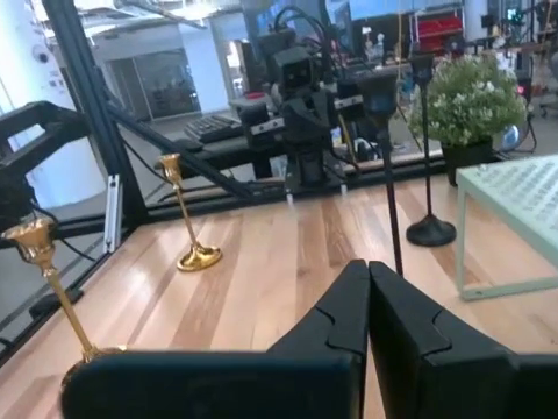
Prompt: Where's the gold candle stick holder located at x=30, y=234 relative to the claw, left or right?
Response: left

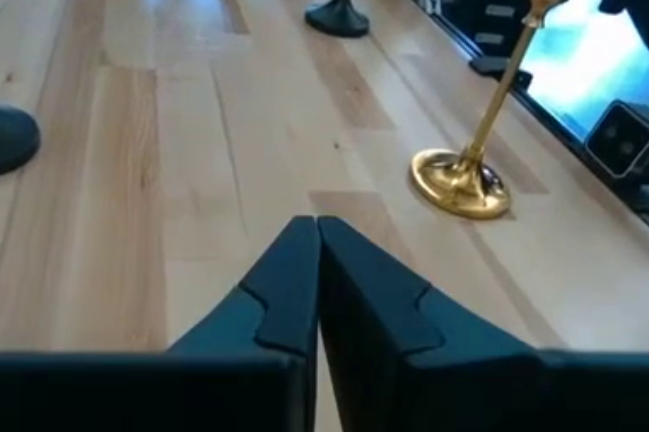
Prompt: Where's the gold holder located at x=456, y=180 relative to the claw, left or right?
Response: right

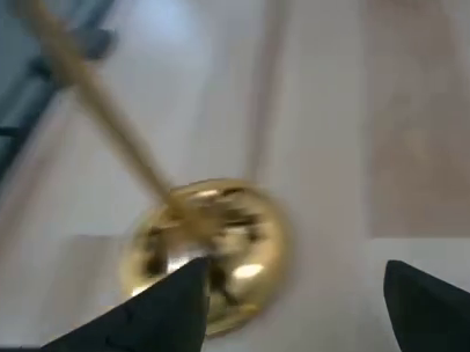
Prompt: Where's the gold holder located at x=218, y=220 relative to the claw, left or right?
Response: left

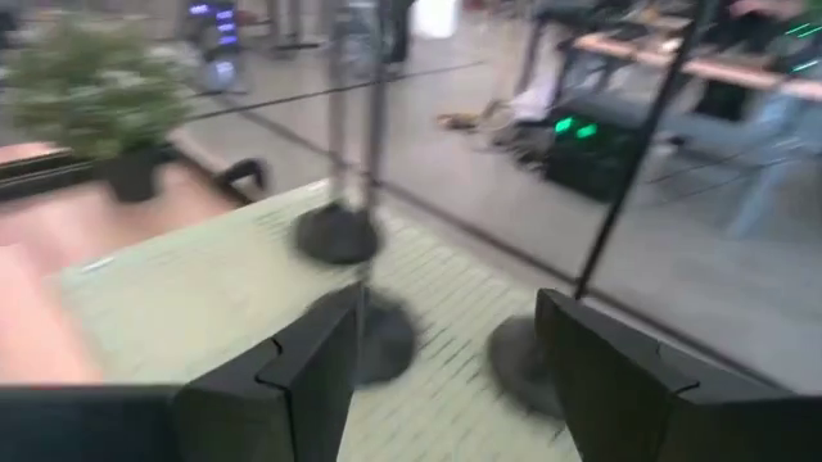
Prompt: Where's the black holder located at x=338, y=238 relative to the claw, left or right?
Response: left

